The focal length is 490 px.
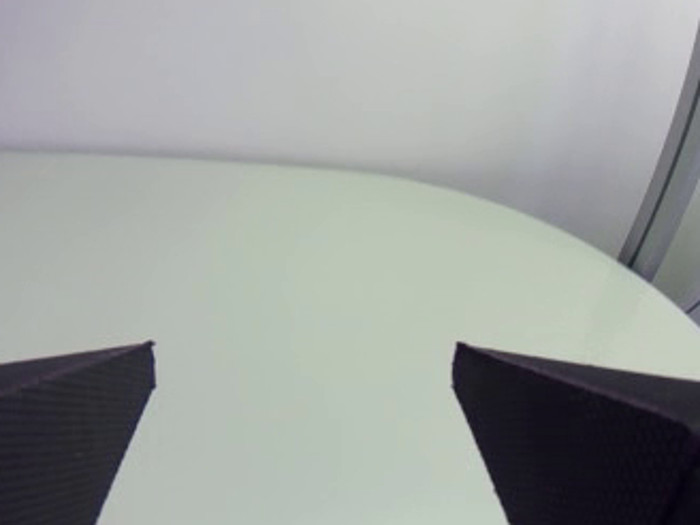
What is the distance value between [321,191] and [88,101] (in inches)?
16.07

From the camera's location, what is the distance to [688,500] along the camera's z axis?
44 mm

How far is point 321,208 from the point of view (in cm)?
66.4

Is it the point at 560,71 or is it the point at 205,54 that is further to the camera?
the point at 560,71

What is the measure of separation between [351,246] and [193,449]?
327mm

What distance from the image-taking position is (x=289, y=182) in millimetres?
713

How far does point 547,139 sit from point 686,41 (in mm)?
356

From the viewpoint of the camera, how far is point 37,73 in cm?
62.8

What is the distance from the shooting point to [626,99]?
738 mm

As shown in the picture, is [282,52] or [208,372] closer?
[208,372]

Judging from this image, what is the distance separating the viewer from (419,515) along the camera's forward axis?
0.314m

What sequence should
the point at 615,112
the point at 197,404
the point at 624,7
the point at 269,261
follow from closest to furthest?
the point at 197,404, the point at 269,261, the point at 624,7, the point at 615,112

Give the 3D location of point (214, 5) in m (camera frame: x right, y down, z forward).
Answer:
(-0.190, -0.369, 0.609)

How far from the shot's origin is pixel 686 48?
677 mm

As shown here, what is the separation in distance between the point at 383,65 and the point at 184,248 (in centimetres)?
39.9

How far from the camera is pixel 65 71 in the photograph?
0.635 m

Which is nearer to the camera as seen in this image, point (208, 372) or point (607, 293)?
point (208, 372)

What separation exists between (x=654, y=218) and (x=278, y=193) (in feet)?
1.814

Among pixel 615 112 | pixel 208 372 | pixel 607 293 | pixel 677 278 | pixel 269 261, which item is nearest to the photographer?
pixel 208 372

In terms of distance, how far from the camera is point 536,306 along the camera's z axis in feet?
1.777

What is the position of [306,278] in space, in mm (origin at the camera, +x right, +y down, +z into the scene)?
(-47, 18, 528)

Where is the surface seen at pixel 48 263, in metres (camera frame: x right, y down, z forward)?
(-0.338, 0.006, 0.472)

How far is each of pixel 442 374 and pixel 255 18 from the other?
54.0cm
